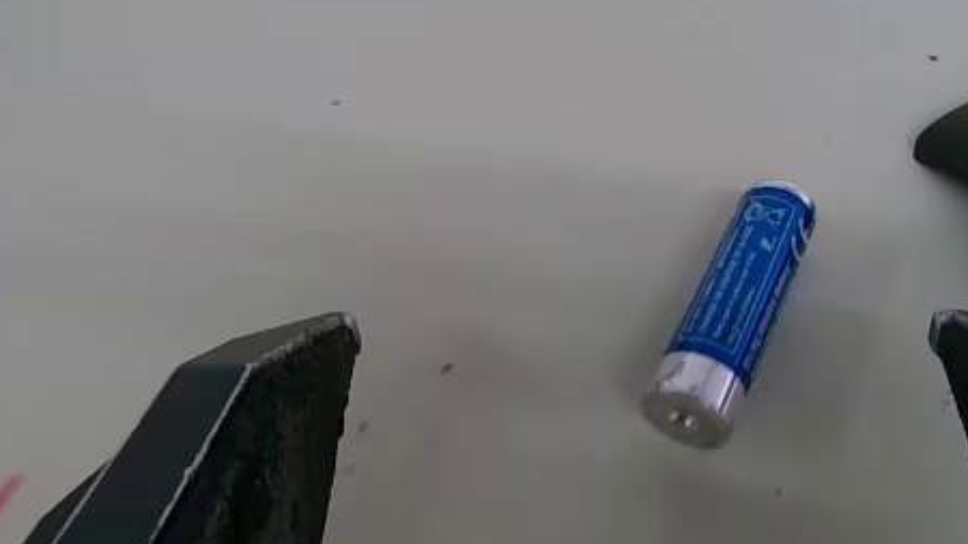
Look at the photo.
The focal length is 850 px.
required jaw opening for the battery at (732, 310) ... 1.3 centimeters
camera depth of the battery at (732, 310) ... 13.3 centimeters
